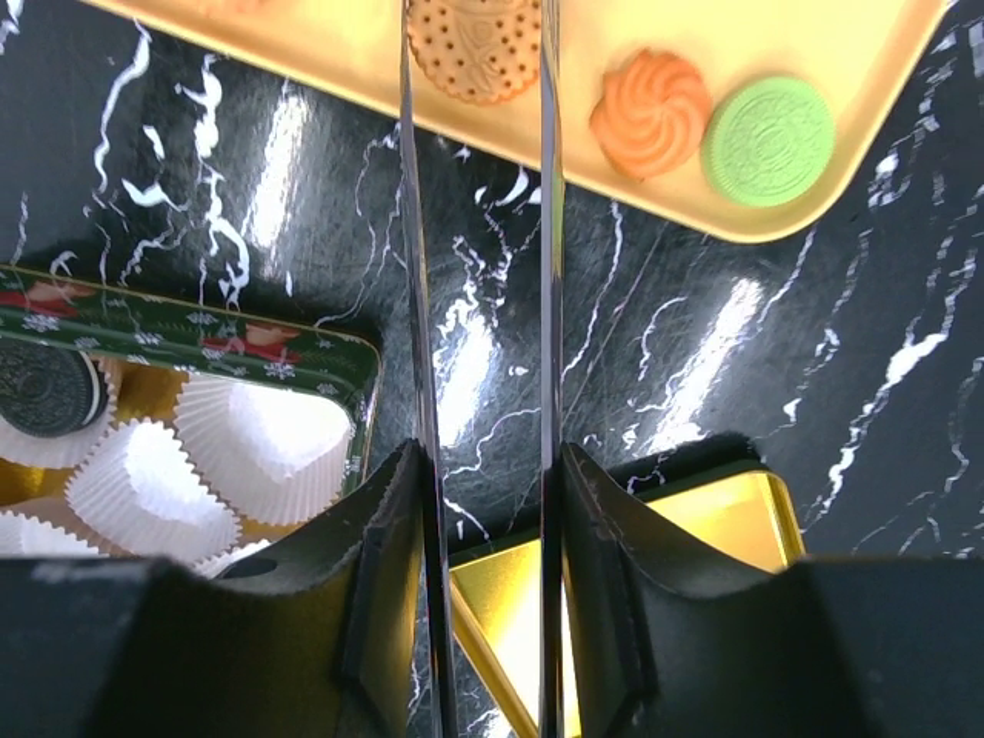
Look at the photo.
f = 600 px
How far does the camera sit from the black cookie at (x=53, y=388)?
About 23.8 cm from the camera.

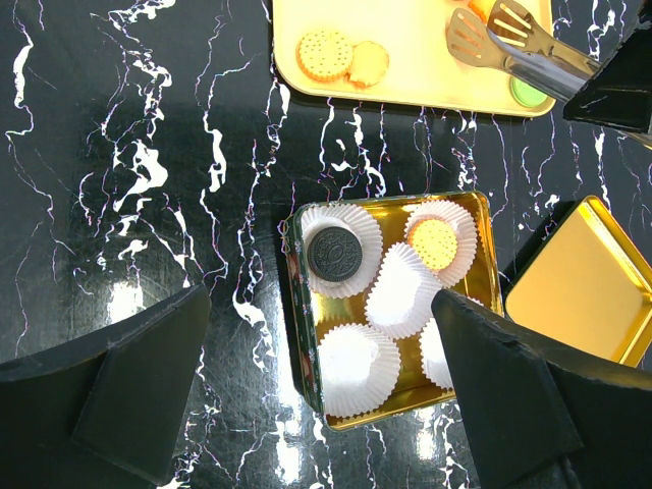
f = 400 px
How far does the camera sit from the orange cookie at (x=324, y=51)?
About 34.3 cm from the camera.

